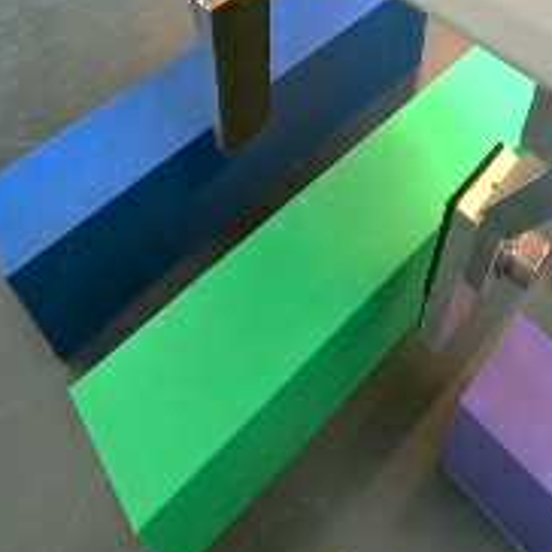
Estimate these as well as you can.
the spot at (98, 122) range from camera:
18 cm
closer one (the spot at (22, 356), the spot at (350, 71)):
the spot at (22, 356)
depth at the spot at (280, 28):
20 cm
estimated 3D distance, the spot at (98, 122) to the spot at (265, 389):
11 cm
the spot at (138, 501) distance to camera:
11 cm
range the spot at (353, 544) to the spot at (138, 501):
6 cm
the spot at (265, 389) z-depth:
12 cm
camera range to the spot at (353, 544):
14 cm
